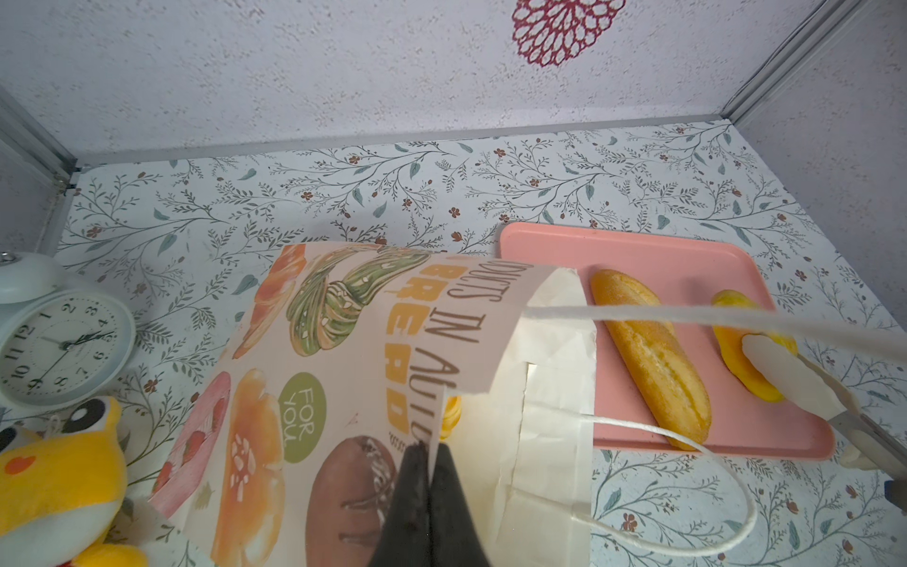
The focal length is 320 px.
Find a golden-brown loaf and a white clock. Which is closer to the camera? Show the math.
Golden-brown loaf: at (659, 367), depth ≈ 34.0 cm
White clock: at (67, 327), depth ≈ 28.1 cm
Depths: 28.1 < 34.0
Closer: white clock
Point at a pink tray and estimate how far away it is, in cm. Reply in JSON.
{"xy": [685, 268], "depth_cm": 45.8}
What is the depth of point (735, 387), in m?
0.388
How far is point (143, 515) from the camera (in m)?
0.286
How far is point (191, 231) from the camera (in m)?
0.415
